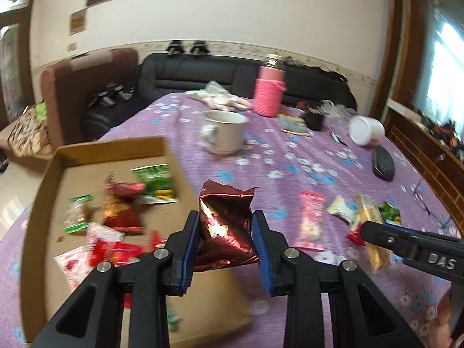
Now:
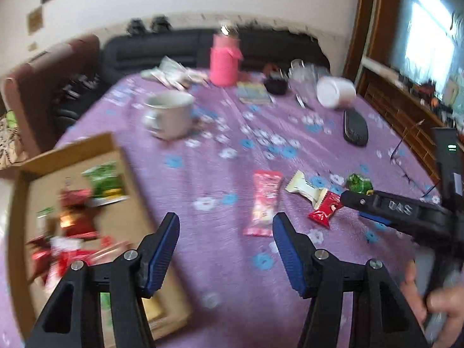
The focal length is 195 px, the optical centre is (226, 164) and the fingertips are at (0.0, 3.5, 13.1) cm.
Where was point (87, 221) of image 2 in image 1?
[133, 215]
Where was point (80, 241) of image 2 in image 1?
[122, 234]
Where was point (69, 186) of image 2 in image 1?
[113, 179]
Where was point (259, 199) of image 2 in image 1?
[306, 216]
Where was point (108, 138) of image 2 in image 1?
[160, 142]
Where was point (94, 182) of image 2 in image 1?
[146, 179]
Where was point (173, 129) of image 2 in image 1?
[227, 144]
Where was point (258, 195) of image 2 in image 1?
[306, 212]
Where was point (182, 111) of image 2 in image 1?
[237, 129]
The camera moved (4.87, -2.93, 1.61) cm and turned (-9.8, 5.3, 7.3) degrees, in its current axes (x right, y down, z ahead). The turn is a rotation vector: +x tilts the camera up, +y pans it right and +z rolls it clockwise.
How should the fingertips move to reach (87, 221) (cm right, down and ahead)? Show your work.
In image 1: (133, 215)
Lens distortion: too large to triangulate
Depth by eye ≈ 18.2 cm
Right of the camera ≈ -16.6 cm
Down from the camera ≈ 6.7 cm
From the fingertips = (right, down, depth) − fingertips = (-16.6, 6.7, 18.2) − (0.0, 3.5, 13.1) = (-16.6, 3.2, 5.1) cm
Between the fingers? no
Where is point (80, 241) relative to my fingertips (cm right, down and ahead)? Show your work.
In image 1: (122, 234)
Lens distortion: too large to triangulate
Depth by eye ≈ 17.4 cm
Right of the camera ≈ -17.7 cm
Down from the camera ≈ 9.3 cm
From the fingertips = (right, down, depth) − fingertips = (-17.7, 9.3, 17.4) − (0.0, 3.5, 13.1) = (-17.7, 5.8, 4.3) cm
Between the fingers? no
